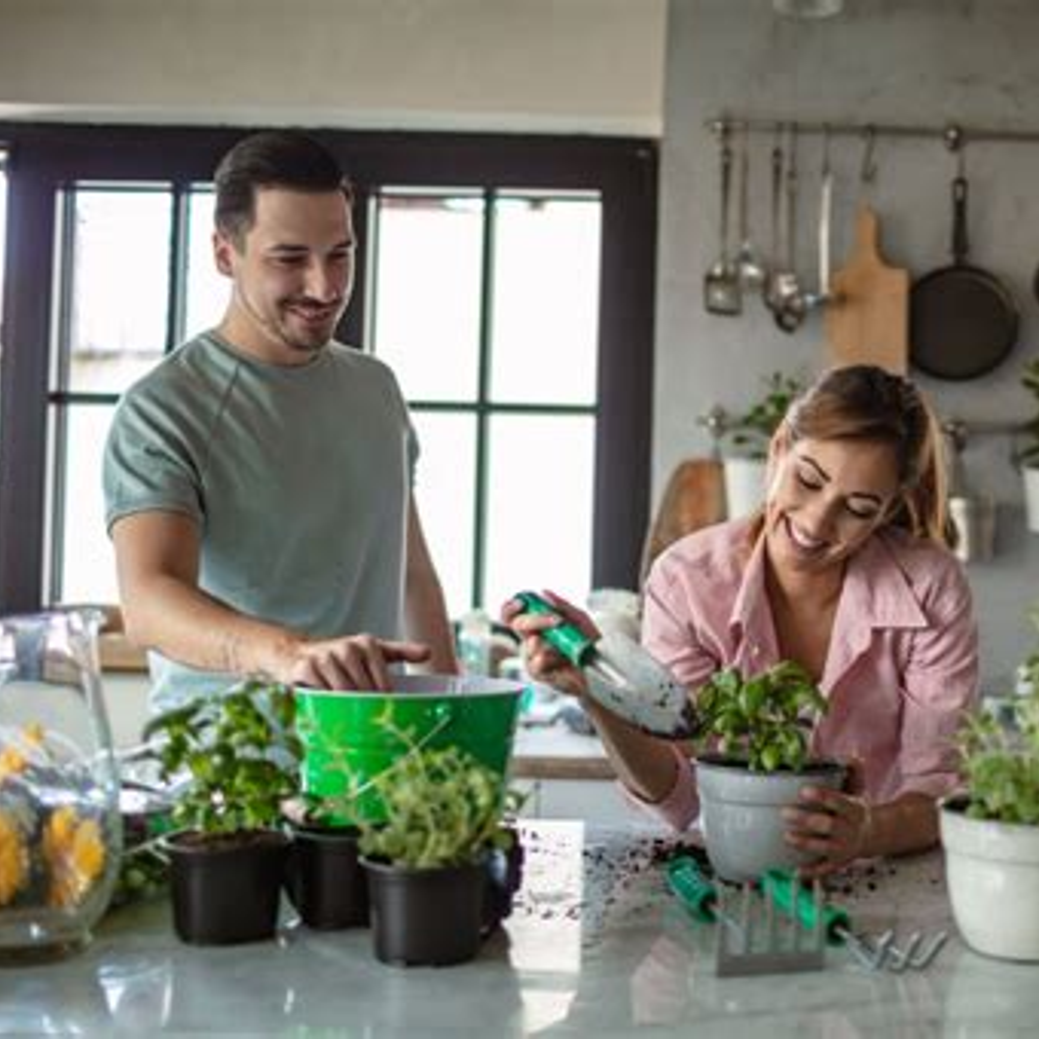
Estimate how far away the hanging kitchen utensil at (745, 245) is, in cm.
336.1
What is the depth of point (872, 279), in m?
3.340
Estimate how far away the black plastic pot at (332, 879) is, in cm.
127.7
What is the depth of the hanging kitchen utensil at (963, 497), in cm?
334.0
